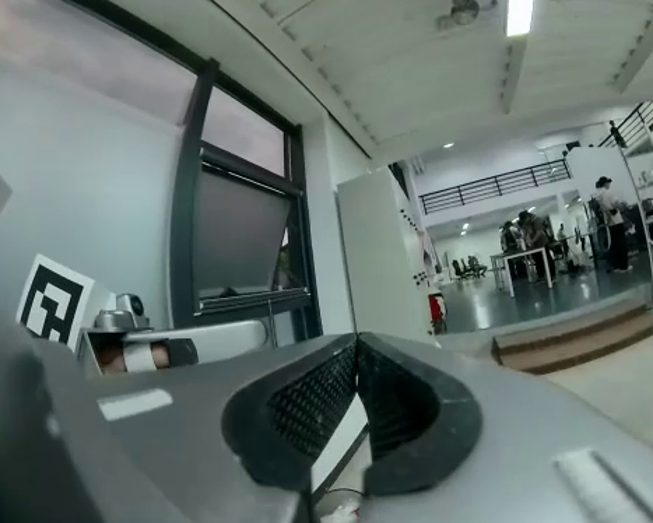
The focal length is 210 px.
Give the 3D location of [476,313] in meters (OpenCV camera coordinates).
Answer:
(2.048, 0.799, 2.503)

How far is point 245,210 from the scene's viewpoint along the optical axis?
1252 millimetres

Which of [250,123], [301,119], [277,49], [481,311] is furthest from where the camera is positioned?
[481,311]

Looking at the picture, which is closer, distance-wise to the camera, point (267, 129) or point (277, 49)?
point (277, 49)

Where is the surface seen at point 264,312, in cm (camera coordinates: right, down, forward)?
(-34.3, 28.5, 118.1)

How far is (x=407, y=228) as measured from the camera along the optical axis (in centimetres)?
135.4

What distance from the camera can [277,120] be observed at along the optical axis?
1529mm

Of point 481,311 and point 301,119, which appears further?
point 481,311

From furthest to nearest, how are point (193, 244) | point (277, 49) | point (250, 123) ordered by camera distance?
point (250, 123)
point (277, 49)
point (193, 244)

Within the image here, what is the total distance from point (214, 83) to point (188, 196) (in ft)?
2.510

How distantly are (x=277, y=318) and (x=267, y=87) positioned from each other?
164.2cm

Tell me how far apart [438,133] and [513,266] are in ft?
12.569

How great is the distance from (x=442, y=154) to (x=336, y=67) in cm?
626.2

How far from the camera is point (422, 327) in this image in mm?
1247

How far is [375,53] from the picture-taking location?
116.8 centimetres

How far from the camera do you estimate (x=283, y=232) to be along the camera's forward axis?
1.519m

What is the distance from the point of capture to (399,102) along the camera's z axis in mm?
1722

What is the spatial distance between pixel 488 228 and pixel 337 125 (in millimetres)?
7016

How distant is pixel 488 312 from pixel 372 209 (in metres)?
2.433

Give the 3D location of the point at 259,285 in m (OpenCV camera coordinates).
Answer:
(-0.407, 0.151, 1.290)

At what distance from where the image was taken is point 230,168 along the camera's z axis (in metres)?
1.091

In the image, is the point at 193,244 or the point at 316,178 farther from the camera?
the point at 316,178

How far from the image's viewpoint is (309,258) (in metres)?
1.560
